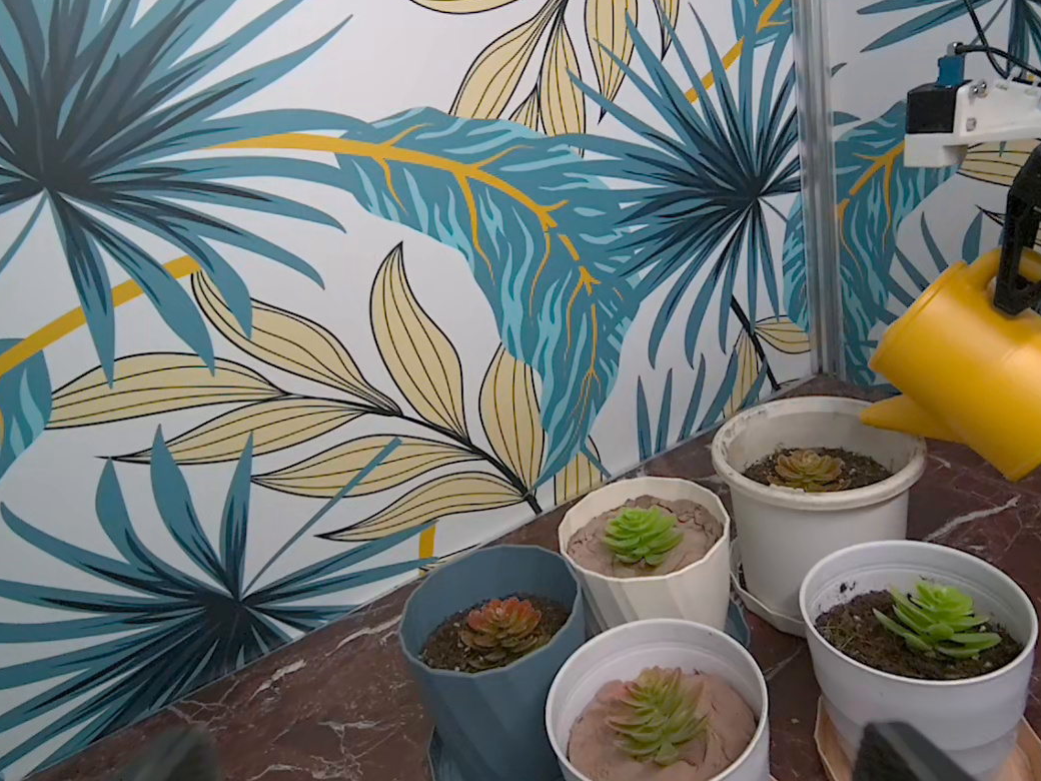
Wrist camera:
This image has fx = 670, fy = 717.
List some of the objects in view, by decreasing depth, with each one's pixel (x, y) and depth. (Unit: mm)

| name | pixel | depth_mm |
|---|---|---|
| green succulent plant | [802, 470] | 588 |
| white flower pot | [784, 533] | 538 |
| green succulent plant | [637, 536] | 538 |
| green succulent plant | [497, 632] | 497 |
| white flower pot | [699, 592] | 496 |
| green succulent plant | [941, 621] | 412 |
| green succulent plant | [659, 714] | 409 |

